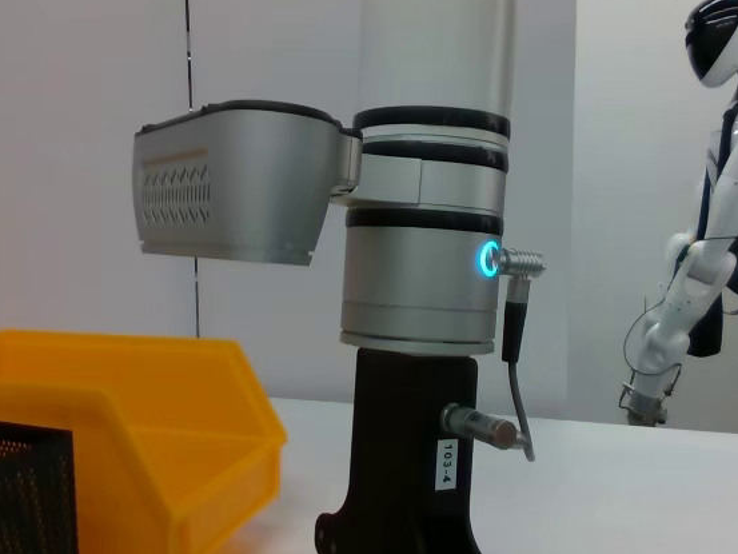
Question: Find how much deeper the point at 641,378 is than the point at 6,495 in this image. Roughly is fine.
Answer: About 1.6 m

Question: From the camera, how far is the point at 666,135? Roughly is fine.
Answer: About 2.5 m

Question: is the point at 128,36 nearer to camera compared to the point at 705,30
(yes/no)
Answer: Yes

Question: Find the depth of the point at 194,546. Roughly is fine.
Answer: About 0.4 m

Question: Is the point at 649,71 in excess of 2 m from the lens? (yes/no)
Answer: Yes

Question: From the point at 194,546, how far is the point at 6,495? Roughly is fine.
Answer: About 0.1 m

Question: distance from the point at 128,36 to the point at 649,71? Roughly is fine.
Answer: About 2.1 m

